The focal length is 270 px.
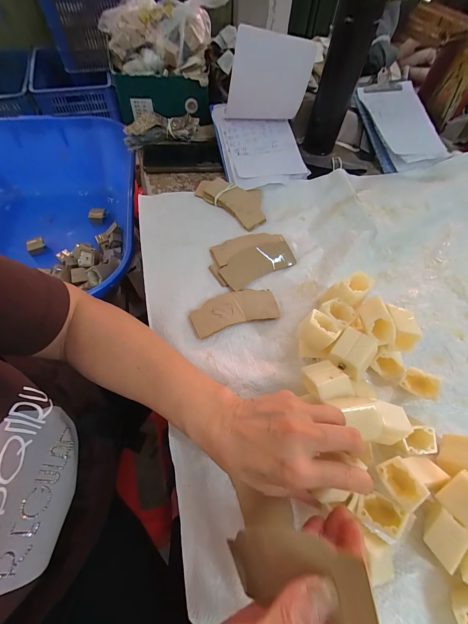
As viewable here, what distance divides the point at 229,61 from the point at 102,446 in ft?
2.273

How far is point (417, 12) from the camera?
634mm

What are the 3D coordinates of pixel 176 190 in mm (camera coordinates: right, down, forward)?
(-100, -211, 467)

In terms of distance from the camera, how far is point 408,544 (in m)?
0.244

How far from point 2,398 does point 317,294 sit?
342mm

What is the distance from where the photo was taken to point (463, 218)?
0.472 metres

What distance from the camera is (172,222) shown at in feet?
1.442

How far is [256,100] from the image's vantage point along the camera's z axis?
564 millimetres

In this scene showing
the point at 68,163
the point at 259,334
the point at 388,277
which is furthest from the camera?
the point at 68,163

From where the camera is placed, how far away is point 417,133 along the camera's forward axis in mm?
562

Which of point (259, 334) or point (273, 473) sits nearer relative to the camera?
point (273, 473)

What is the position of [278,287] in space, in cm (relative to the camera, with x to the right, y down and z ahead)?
(6.3, -3.4, 37.7)

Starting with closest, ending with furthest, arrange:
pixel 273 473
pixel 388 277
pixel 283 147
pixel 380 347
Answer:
pixel 273 473 → pixel 380 347 → pixel 388 277 → pixel 283 147

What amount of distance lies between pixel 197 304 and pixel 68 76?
1865mm

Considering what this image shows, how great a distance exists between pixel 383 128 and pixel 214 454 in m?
0.696

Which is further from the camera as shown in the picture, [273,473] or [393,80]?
[393,80]

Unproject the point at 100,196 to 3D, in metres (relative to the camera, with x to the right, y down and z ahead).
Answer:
(-0.401, -0.348, 0.809)

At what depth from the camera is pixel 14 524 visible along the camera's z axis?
0.214 metres

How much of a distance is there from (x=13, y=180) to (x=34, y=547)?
90.8cm

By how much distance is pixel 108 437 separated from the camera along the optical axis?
1.212 feet

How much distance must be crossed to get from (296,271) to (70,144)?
78.3cm

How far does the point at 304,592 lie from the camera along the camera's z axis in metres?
0.151

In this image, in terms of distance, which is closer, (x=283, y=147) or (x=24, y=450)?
(x=24, y=450)
